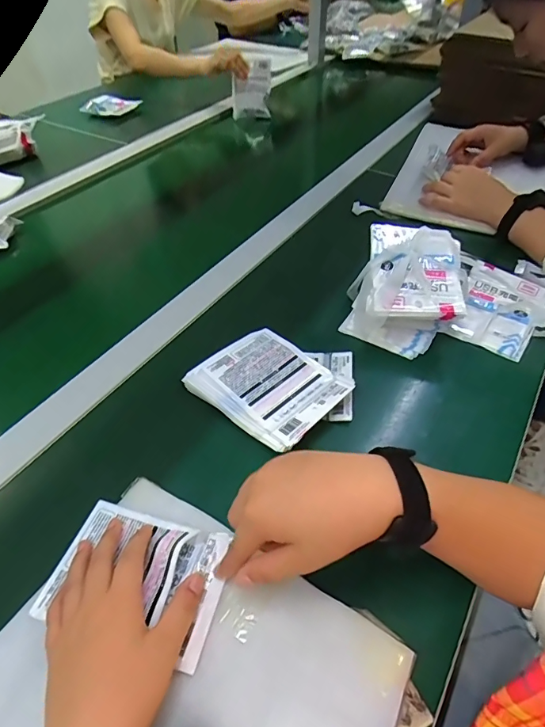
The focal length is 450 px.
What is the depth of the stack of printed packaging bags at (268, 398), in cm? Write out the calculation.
Endpoints: (181, 381), (354, 387)
Physical size ≈ 18.8 cm
Size in pixels = √((354 − 181)² + (387 − 381)²) = 173 px
Distance = focal length × physical size / size in pixels = 450 × 18.8 / 173 = 48.9 cm
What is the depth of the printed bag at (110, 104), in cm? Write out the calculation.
Endpoints: (79, 109), (142, 101)
Physical size ≈ 16.0 cm
Size in pixels = √((142 − 79)² + (109 − 101)²) = 64 px
Distance = focal length × physical size / size in pixels = 450 × 16.0 / 64 = 112.5 cm
